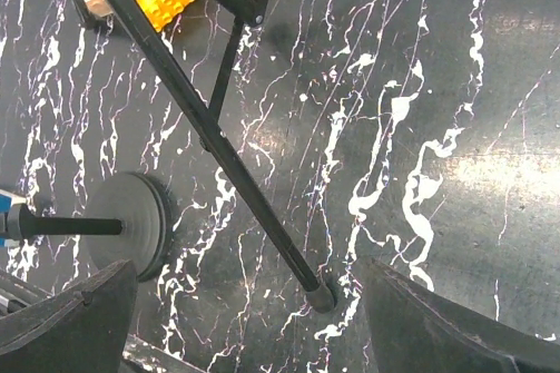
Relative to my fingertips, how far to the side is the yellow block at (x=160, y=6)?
8.7 cm to the left
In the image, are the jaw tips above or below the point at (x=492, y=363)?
above
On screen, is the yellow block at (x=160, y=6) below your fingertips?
no
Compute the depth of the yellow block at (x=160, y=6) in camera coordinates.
41.6 cm
